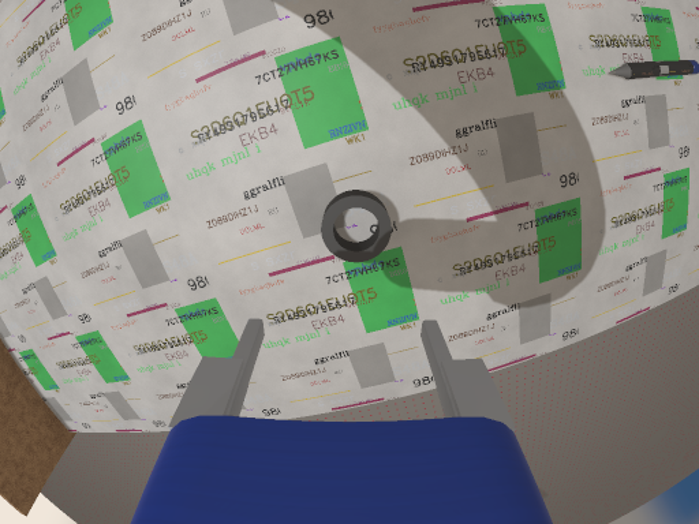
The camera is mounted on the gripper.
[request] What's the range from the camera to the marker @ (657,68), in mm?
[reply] The depth is 184 mm.
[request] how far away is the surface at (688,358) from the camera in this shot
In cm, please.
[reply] The surface at (688,358) sits about 140.5 cm away.
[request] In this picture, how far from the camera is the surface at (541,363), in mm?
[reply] 1332 mm from the camera.
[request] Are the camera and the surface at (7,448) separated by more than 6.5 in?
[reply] yes
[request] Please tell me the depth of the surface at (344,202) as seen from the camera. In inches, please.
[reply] About 9.2 in from the camera.
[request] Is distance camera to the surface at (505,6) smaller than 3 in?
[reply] no
